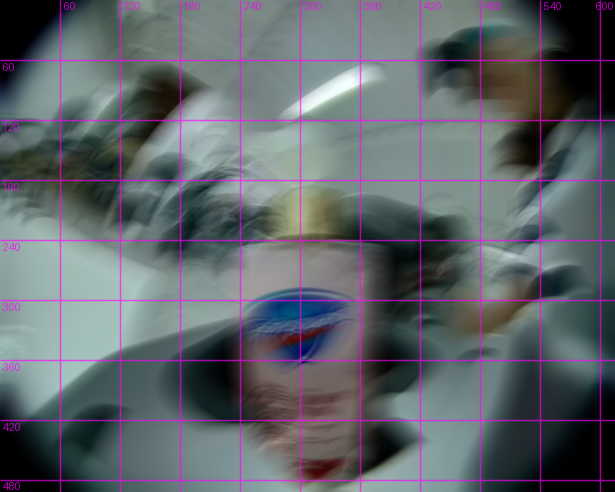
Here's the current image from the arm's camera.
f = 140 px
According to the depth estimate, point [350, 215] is 9 cm from the camera.
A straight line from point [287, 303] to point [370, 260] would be 5 cm long.
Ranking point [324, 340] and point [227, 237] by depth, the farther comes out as point [227, 237].
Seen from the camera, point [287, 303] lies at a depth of 7 cm.
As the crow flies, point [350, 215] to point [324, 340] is 8 cm.
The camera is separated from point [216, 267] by 235 cm.
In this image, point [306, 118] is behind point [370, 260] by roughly 186 cm.
